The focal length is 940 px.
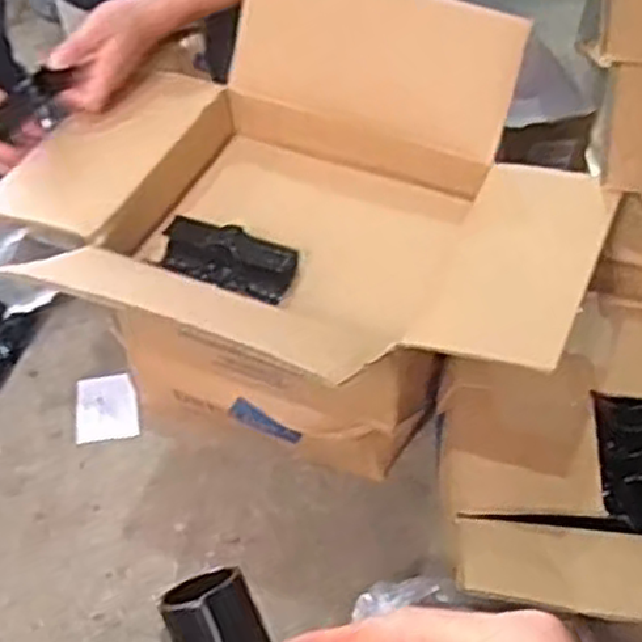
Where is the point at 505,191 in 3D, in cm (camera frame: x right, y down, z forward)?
(18.3, -12.4, 93.8)

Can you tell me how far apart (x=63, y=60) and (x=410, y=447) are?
0.528 m

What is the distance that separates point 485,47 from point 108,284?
1.452 feet

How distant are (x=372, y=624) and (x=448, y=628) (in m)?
0.025

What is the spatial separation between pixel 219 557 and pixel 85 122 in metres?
0.470

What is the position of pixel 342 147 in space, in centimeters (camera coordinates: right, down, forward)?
(2.7, -18.0, 104.2)

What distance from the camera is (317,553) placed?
96.6 centimetres

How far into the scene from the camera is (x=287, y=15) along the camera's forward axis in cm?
102.0

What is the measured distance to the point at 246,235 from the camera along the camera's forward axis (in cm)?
96.1

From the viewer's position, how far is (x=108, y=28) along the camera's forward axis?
1.028m

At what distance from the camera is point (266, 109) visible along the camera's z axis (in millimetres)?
1053

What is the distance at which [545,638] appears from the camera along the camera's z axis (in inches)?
11.06

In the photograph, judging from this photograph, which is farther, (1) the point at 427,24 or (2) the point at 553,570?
(1) the point at 427,24

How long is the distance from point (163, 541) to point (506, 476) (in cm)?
36.9

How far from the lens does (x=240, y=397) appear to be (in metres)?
0.985

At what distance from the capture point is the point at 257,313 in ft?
2.687

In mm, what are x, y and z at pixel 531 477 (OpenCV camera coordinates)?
(193, 144, 838)

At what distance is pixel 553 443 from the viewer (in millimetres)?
869

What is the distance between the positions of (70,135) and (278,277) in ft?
0.898
